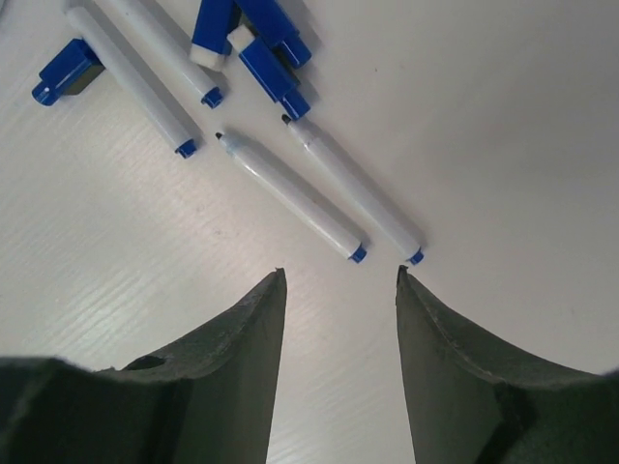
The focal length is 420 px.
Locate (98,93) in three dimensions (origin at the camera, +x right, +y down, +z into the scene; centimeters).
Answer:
(-9.4, -6.2, 19.3)

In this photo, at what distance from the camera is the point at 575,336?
0.632ft

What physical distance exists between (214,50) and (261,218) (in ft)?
0.24

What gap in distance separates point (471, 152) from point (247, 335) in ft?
0.42

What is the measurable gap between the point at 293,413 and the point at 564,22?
0.23m

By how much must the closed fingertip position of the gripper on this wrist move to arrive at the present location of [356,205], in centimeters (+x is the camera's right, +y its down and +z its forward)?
(1.0, -2.9, 3.9)

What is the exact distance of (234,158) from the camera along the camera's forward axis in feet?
0.61

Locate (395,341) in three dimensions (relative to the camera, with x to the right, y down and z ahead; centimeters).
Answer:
(4.4, 5.6, 21.2)

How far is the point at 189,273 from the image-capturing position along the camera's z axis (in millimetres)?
218

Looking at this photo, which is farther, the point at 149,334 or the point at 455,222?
the point at 149,334

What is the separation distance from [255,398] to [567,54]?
0.17 metres

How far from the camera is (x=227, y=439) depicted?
7.4cm

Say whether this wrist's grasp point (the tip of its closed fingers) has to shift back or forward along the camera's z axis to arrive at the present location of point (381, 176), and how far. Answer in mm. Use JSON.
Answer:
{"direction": "forward", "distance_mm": 34}

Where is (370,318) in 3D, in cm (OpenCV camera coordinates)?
(3.1, 4.4, 20.9)

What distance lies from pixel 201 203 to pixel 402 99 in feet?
0.34

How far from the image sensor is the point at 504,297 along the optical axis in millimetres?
192

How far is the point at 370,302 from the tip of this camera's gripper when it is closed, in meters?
0.06

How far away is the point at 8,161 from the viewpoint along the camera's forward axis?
0.21 m

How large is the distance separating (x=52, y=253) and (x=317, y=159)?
0.499ft

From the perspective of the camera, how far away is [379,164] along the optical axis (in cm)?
18.1

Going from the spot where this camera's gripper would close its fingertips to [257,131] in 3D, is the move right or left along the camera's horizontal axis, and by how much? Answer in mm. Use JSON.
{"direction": "left", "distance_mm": 34}

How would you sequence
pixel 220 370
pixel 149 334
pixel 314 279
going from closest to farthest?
pixel 220 370 < pixel 314 279 < pixel 149 334

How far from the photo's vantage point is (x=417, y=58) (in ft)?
0.54

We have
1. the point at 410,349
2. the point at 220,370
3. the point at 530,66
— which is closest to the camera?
the point at 220,370

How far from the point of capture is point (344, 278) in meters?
0.20

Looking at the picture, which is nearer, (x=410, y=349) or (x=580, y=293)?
(x=410, y=349)

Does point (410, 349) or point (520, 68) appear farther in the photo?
point (520, 68)
